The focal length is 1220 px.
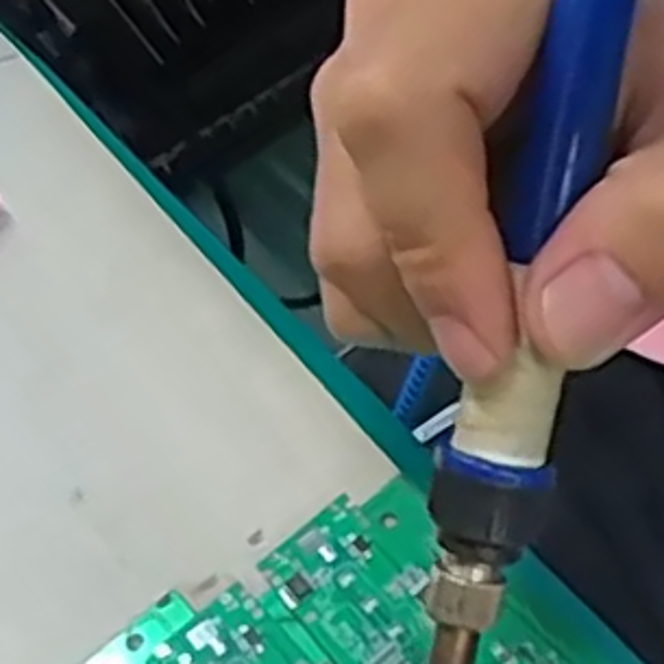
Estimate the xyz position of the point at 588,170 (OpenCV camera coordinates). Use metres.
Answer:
(0.041, -0.026, 0.193)

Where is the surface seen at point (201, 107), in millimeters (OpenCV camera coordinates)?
(-79, -136, 740)

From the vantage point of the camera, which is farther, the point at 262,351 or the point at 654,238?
the point at 262,351

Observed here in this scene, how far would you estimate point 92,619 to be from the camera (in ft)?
0.885

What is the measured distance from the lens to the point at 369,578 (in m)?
0.257

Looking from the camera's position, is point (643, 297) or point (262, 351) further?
point (262, 351)

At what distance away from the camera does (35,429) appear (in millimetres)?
298

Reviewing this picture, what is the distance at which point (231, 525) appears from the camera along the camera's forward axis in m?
0.278

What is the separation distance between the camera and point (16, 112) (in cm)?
36.2

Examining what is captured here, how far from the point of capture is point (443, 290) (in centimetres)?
18.6

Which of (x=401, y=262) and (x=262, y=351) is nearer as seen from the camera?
(x=401, y=262)

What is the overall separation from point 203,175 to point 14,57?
0.317 meters

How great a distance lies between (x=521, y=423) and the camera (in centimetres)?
19.7

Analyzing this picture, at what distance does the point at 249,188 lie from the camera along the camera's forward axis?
695 mm

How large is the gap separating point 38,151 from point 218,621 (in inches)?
6.16

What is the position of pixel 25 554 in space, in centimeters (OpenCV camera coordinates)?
(-6.8, 4.9, 28.0)

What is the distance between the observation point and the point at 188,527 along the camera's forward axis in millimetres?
280

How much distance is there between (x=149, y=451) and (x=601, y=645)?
0.114 m

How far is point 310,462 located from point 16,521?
0.068m

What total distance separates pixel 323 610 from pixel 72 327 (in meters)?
0.105

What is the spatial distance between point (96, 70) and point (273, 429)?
0.441 metres
